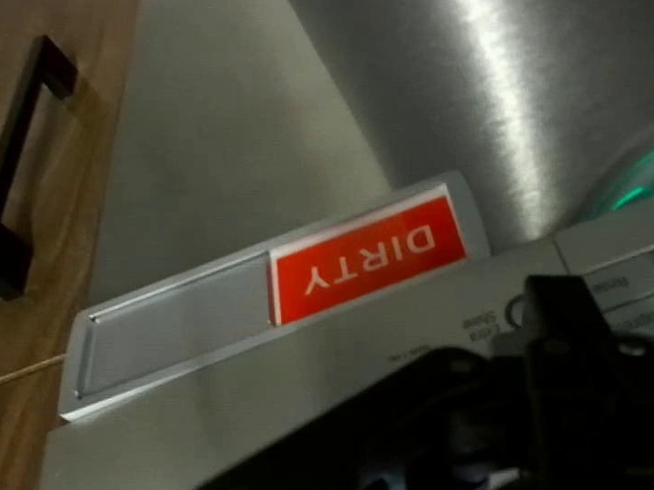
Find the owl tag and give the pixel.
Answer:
I can't see the owl tag here.
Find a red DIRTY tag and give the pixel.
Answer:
[374, 267]
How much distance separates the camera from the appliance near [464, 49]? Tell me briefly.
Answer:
Roughly 33.3 cm.
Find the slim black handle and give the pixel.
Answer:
[10, 170]
